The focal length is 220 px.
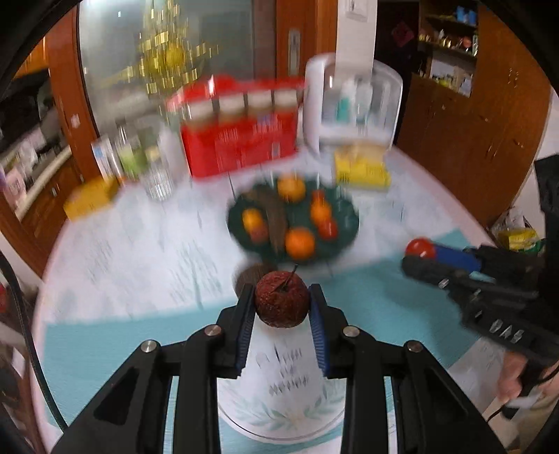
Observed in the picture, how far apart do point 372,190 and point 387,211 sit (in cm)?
6.9

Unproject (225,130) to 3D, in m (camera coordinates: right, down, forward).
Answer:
(-0.113, -0.229, 0.411)

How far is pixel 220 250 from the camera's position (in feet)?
1.179

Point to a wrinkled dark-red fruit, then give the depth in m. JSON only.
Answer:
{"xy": [281, 304], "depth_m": 0.105}

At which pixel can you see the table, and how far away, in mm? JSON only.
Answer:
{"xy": [139, 251], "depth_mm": 354}

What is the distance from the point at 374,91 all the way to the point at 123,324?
2.653 feet

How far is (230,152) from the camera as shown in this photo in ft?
1.520

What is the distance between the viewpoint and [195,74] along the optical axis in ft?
1.499

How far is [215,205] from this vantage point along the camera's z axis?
0.439 m

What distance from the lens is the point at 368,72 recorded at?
0.438 meters

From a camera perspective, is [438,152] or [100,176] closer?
[100,176]

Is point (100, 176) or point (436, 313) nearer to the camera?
point (436, 313)

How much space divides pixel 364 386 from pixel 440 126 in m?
2.208

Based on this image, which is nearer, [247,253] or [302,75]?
[247,253]

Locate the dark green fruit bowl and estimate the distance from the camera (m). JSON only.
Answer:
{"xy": [344, 223], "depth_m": 0.379}

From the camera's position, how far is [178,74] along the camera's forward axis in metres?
0.433

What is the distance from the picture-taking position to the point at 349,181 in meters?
0.453

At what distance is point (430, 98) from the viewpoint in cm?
130.4

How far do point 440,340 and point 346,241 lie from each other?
237 millimetres

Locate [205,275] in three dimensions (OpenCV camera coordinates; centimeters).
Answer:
(-11.5, 6.2, 32.6)
